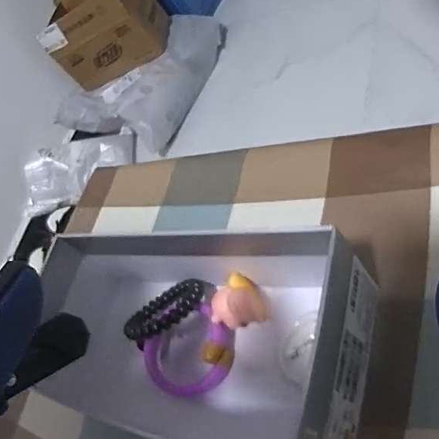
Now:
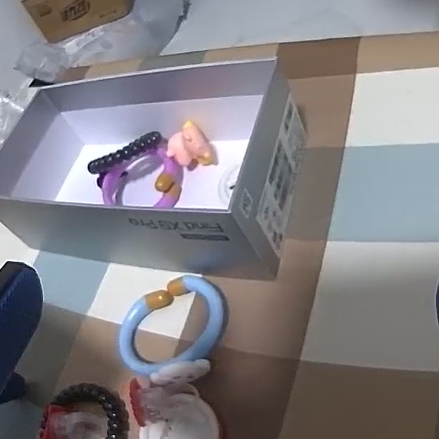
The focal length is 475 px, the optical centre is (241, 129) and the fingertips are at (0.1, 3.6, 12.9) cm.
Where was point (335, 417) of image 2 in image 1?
out of view
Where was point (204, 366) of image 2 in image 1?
out of view
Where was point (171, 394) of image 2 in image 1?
out of view
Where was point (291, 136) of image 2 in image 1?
[359, 309]
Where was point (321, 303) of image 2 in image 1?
out of view
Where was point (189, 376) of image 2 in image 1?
out of view
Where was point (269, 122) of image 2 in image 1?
[332, 320]
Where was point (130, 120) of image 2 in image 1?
[166, 269]
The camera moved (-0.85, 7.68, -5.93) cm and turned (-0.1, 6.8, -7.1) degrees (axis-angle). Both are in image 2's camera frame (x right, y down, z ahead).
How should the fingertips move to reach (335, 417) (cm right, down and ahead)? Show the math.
Match in image 1: out of view, so can't triangulate
Depth ≈ 16.6 cm
Right of the camera ≈ 3.8 cm
Down from the camera ≈ 11.8 cm
From the fingertips = (right, down, depth) - fingertips = (3.8, 11.8, 16.6) - (0.1, 3.6, 12.9) = (3.7, 8.2, 3.7) cm
Between the fingers? no
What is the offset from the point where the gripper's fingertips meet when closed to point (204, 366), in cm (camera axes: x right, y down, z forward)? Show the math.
Match in image 1: out of view, so can't triangulate
Depth ≈ 19.1 cm
Right of the camera ≈ -1.6 cm
Down from the camera ≈ 10.5 cm
From the fingertips = (right, down, depth) - fingertips = (-1.6, 10.5, 19.1) - (0.1, 3.6, 12.9) = (-1.7, 6.9, 6.2) cm
Between the fingers? no
